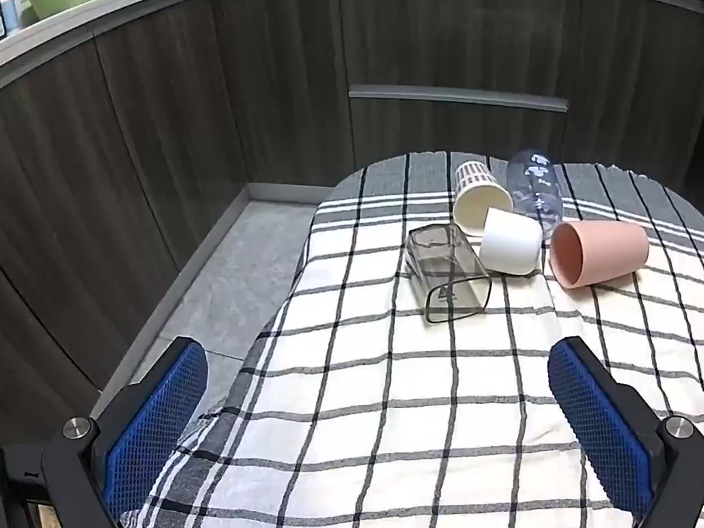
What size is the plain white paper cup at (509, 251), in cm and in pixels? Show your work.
True span ≈ 6.4 cm
Endpoints: (505, 273), (518, 215)
Span in the image = √((518 − 505)² + (273 − 215)²) = 59 px
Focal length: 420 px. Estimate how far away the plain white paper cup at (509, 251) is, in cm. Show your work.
Distance = focal length × true span ÷ span in the image = 420 × 6.4 ÷ 59 = 45.6 cm
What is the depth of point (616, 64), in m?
0.877
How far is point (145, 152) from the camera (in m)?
0.860
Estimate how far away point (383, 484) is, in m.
0.279
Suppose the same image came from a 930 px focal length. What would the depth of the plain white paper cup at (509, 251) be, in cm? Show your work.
Distance = focal length × true span ÷ span in the image = 930 × 6.4 ÷ 59 = 100.9 cm
